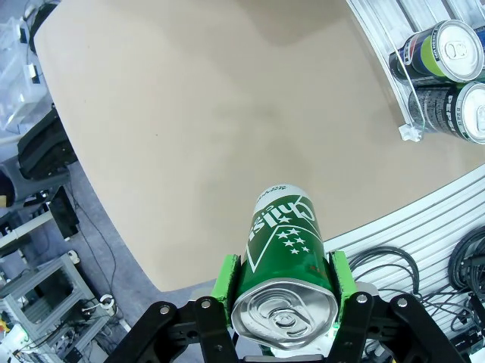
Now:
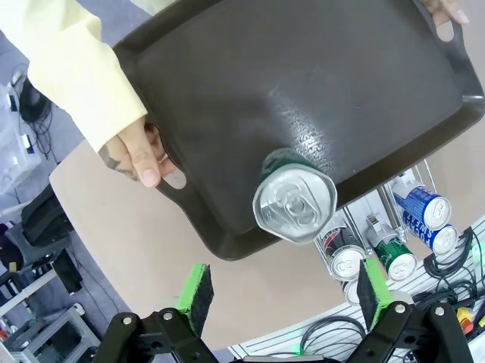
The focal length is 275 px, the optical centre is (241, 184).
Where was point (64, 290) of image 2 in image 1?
[59, 235]
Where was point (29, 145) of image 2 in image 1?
[35, 75]
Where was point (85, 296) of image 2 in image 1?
[80, 241]
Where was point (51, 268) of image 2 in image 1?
[47, 209]
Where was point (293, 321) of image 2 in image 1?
[344, 225]
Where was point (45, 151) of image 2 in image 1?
hidden
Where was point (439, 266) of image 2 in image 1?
out of view
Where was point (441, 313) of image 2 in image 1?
on the gripper
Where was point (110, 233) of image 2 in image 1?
[90, 85]
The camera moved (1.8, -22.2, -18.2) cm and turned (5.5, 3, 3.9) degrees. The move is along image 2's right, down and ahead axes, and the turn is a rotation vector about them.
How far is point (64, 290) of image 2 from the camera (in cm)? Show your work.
In image 1: (59, 235)
Lens distortion: too large to triangulate
Depth by eye: about 183.7 cm
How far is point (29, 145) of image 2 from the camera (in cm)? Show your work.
In image 1: (35, 75)
Lens distortion: too large to triangulate
Depth by eye: about 152.0 cm
